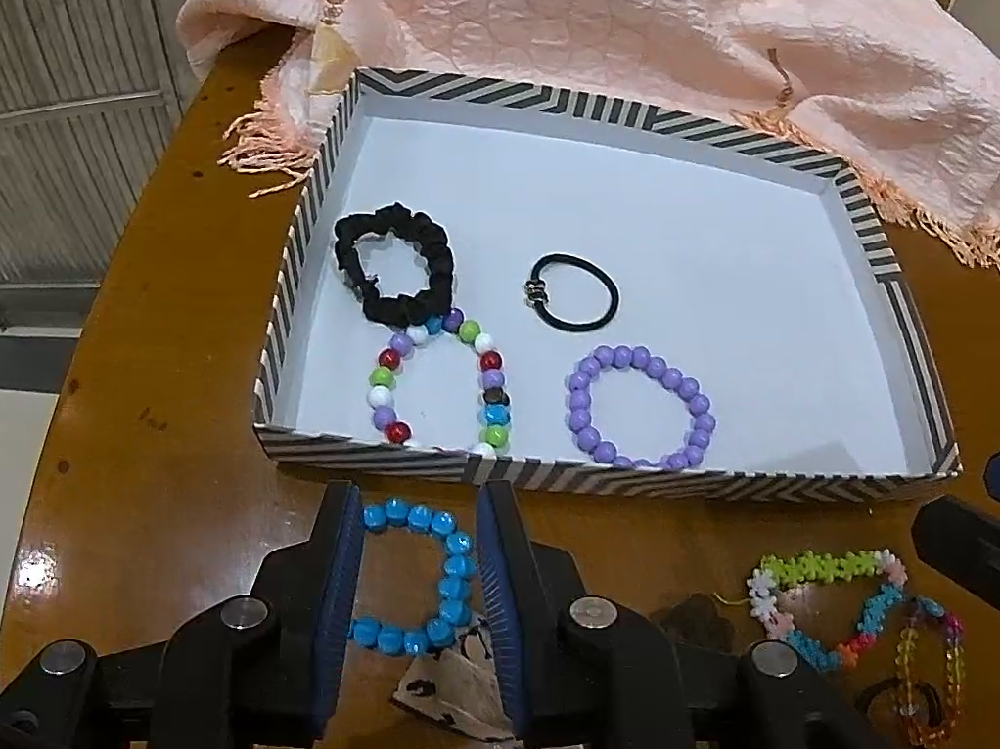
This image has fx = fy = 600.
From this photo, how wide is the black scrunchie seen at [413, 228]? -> about 5.1 cm
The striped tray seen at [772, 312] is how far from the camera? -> about 28.8 cm
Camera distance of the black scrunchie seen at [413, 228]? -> about 28.9 cm
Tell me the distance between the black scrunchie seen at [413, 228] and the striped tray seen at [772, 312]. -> about 19.9 cm
